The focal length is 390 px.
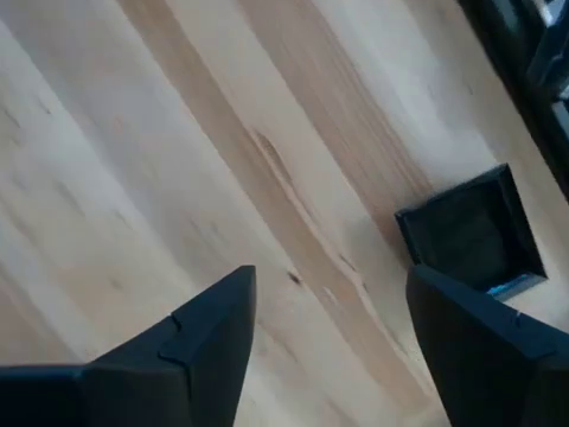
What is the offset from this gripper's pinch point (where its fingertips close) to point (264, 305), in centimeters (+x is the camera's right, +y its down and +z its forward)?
(-2.4, 2.4, 7.1)

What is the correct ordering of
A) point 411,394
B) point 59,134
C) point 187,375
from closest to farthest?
point 187,375, point 59,134, point 411,394

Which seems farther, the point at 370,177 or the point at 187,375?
the point at 370,177

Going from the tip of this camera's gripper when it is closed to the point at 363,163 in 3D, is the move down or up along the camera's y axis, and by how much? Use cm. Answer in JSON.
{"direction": "up", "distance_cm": 4.3}

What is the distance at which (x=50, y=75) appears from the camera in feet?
0.541

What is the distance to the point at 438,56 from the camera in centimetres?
18.6

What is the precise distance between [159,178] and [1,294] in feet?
0.268

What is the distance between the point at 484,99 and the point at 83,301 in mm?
213

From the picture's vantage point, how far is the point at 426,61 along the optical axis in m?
0.186

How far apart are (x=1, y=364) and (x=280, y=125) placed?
0.521 ft

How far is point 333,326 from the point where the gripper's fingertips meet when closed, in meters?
0.084

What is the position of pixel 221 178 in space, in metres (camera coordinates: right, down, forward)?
(-0.029, -0.016, 0.176)

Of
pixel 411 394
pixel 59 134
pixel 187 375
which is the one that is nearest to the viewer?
pixel 187 375

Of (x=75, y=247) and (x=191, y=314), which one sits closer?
(x=191, y=314)

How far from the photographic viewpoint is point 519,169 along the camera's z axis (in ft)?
0.636

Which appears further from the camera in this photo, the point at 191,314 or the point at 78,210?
the point at 78,210

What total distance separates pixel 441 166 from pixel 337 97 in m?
0.062

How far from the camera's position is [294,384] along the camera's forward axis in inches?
7.18

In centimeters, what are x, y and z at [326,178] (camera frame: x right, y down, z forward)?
(2.0, -1.7, 18.2)

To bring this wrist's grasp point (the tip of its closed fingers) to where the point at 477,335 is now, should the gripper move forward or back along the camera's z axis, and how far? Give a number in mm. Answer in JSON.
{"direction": "back", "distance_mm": 38}

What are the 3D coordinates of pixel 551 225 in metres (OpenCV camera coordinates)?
(0.142, 0.007, 0.197)

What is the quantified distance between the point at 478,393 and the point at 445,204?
0.124 metres

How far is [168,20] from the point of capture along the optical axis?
0.170 meters

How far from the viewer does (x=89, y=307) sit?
0.559ft

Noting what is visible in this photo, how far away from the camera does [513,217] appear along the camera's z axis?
18.2 cm

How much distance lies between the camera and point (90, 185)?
169mm

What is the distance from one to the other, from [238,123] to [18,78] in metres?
0.093
